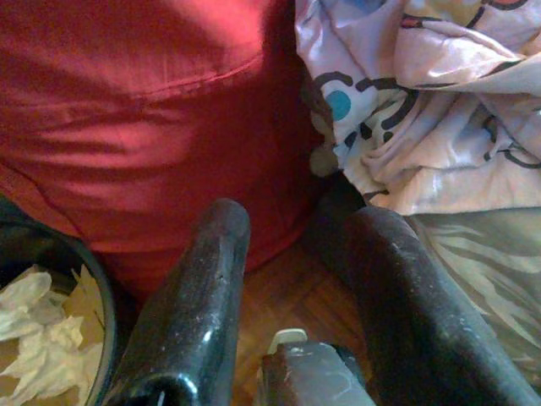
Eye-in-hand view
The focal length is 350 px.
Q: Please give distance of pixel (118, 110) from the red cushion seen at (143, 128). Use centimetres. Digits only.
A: 3.1
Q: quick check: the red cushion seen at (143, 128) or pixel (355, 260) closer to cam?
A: pixel (355, 260)
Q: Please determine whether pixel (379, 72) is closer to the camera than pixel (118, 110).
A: No
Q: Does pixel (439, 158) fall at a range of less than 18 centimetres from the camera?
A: No
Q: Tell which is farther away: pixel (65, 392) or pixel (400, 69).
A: pixel (65, 392)
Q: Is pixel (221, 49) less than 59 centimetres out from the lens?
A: Yes
